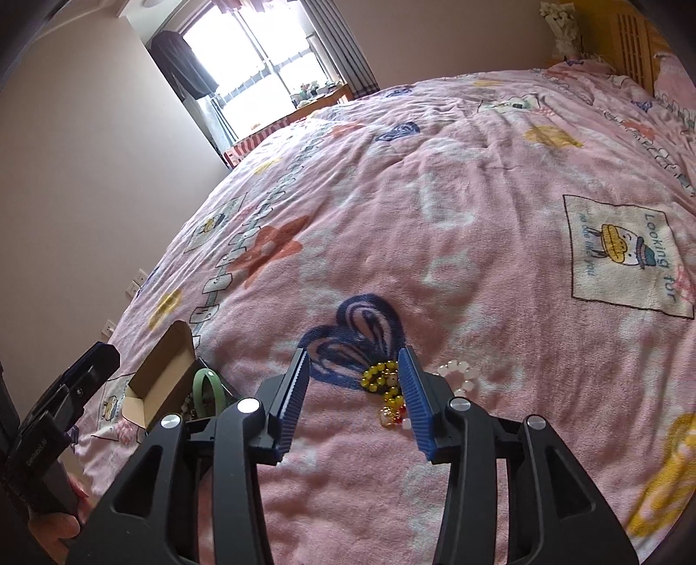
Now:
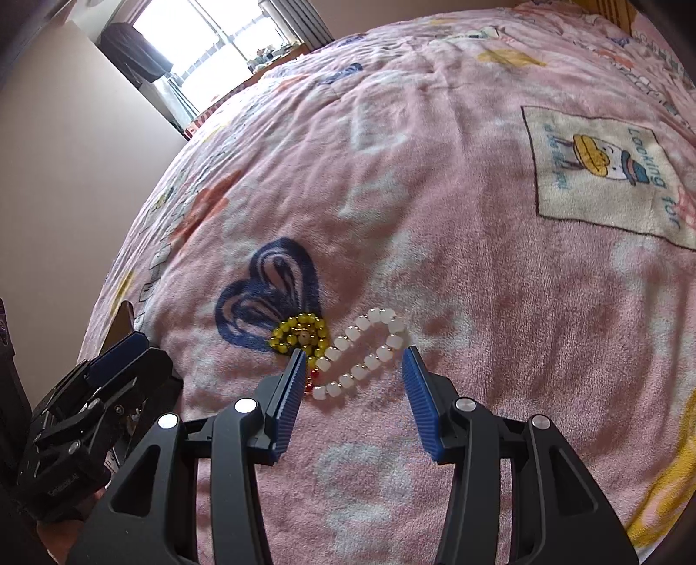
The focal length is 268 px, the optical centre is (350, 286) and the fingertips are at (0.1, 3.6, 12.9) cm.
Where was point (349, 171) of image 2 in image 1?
[427, 242]
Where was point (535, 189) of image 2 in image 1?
[571, 275]
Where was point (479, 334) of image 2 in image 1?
[528, 381]
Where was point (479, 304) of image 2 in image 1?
[530, 360]
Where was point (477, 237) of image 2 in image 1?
[531, 313]
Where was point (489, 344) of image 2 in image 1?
[535, 388]
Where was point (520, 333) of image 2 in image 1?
[556, 381]
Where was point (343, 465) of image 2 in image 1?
[426, 478]
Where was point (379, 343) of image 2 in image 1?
[456, 387]
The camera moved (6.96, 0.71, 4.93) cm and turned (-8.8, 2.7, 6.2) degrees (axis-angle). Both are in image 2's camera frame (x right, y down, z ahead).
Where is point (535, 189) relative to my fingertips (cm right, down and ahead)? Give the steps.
Match in image 1: (571, 275)
Lens distortion: too large to triangulate
Depth by eye ~ 15.2 cm
Right of the camera ~ 13.6 cm
Down from the camera ~ -7.1 cm
From the fingertips = (right, down, depth) - fingertips = (13.6, -7.1, 15.2) - (0.1, 3.6, 12.9) = (13.5, -10.7, 2.3) cm
Between the fingers? no
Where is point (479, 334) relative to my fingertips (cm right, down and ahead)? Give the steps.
Match in image 1: (528, 381)
Lens distortion: too large to triangulate
Depth by eye ~ 13.8 cm
Right of the camera ~ 7.3 cm
Down from the camera ~ 2.7 cm
From the fingertips = (right, down, depth) - fingertips = (7.3, 2.7, 13.8) - (0.1, 3.6, 12.9) = (7.2, -0.9, 0.9) cm
Between the fingers? no
